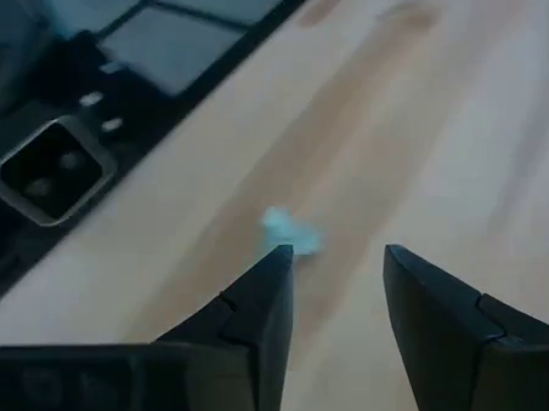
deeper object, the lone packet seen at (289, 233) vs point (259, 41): point (259, 41)
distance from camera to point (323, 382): 15.1 centimetres
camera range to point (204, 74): 27.0 centimetres
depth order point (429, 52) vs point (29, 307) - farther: point (429, 52)
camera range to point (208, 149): 23.1 centimetres
